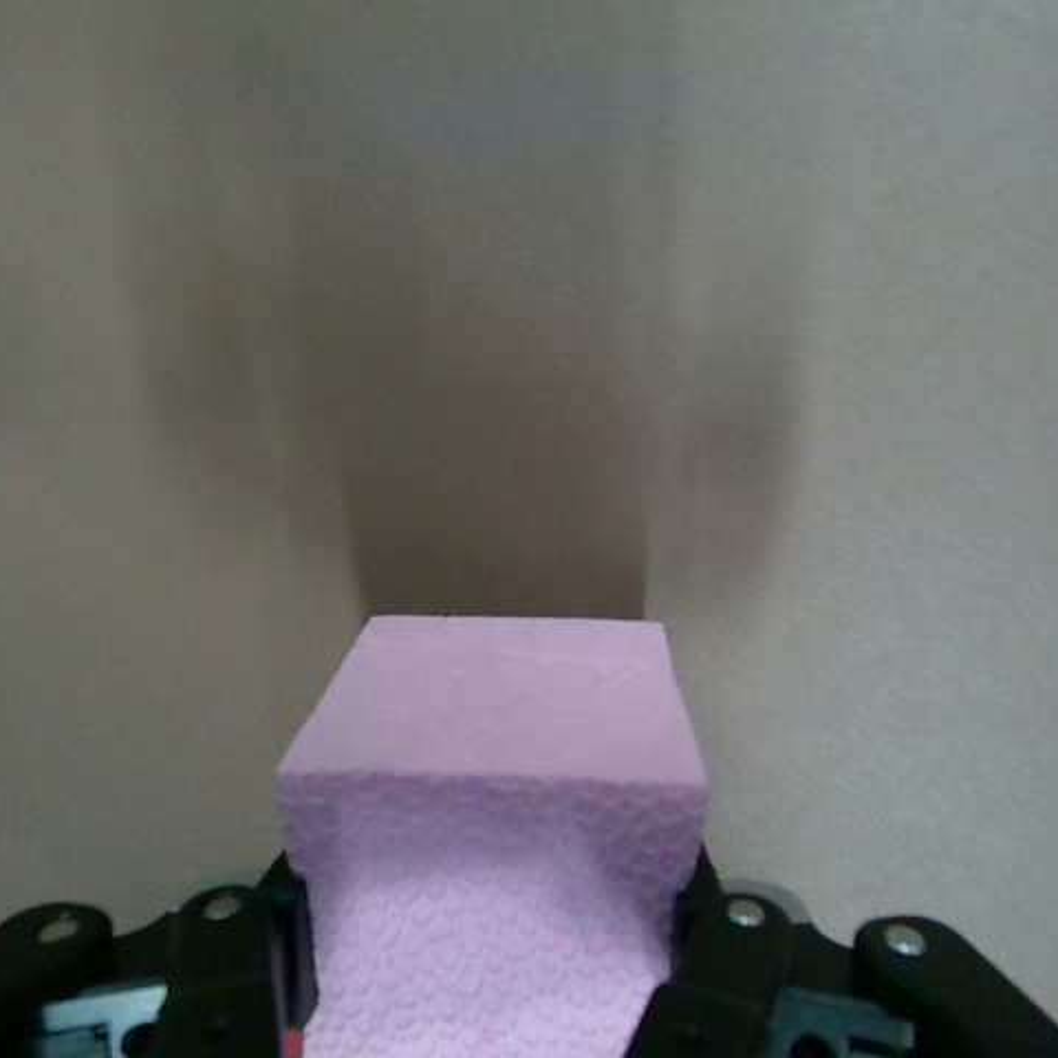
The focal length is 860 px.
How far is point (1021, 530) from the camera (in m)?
0.17
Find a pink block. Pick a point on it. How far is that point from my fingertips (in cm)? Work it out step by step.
Where the fingertips would meet: pixel (506, 861), depth ≈ 16.4 cm
Pink block: pixel (492, 781), depth ≈ 11.5 cm
Ahead = object depth - fingertip depth = 11.5 - 16.4 = -4.9 cm
Right of the fingertips ≈ 0.1 cm
Down from the fingertips ≈ -2.9 cm
Total distance = √(ahead² + right² + down²) = √((-4.9)² + 0.1² + (-2.9)²) = 5.7 cm
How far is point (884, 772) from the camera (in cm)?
19.3
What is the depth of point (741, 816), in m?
0.20
